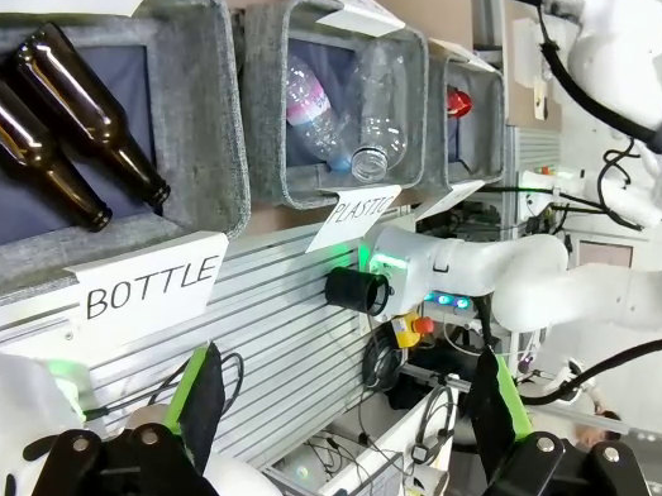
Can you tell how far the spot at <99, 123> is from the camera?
about 12.7 in

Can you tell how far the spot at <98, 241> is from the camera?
about 14.3 in

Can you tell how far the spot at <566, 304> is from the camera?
about 28.8 in

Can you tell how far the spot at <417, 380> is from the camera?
about 47.5 in

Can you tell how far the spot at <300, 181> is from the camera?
about 22.5 in

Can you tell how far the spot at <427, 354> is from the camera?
about 48.6 in

